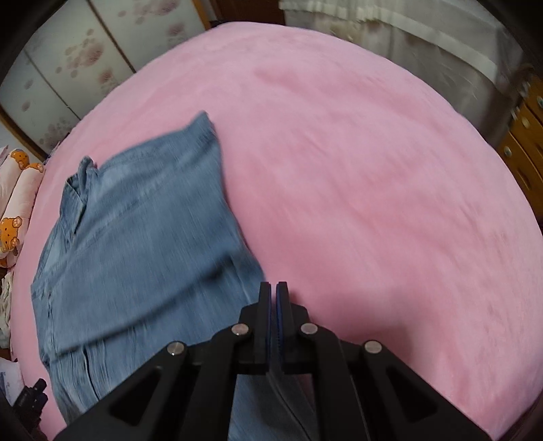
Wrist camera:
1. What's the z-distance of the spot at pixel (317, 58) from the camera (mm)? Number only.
272
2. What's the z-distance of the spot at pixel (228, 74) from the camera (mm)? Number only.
313
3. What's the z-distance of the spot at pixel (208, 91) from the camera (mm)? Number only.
298
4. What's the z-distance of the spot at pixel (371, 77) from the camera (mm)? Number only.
218
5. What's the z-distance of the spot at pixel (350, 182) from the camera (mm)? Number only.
160
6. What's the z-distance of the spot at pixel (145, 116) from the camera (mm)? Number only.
338
